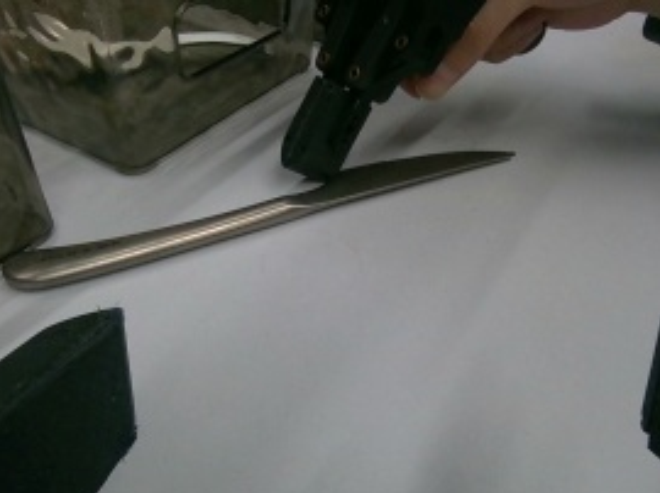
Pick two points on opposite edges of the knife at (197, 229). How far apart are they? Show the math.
True span ≈ 22.8 cm
Endpoints: (5, 279), (499, 151)
Span in the image = √((499 - 5)² + (279 - 151)²) = 510 px
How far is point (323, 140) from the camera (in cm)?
22.7
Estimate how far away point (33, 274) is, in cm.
18.6
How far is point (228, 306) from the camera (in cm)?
19.0
